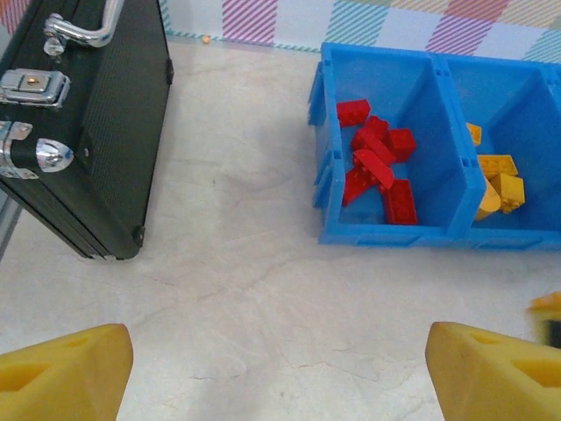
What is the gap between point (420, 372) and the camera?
0.377 meters

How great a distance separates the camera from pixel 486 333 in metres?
0.082

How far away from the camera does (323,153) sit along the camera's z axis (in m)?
0.448

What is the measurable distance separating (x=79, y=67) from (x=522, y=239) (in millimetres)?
477

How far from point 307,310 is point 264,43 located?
46.1cm

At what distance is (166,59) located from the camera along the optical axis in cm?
47.2

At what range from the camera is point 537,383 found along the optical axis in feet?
0.199

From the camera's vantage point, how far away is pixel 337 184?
347mm

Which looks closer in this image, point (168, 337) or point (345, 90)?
point (168, 337)

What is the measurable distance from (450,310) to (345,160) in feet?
0.767

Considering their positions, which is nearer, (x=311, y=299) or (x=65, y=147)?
(x=65, y=147)

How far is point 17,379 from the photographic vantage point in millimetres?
71

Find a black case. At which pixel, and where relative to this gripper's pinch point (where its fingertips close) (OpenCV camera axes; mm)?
(80, 132), offset (-131, -88, 135)

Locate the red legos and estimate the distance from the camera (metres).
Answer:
[377,167], 0.420 metres

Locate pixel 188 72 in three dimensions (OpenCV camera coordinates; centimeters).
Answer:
(-13.6, -21.9, 53.9)

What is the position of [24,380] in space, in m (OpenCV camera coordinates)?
(-0.052, 0.035, 0.071)

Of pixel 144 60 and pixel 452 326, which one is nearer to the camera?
pixel 452 326

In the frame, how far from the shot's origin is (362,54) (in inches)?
16.87

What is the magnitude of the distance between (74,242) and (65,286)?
77 mm

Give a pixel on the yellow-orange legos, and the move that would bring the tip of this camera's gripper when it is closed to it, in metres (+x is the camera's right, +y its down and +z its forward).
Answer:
(500,184), offset (0.302, -0.072, 0.368)
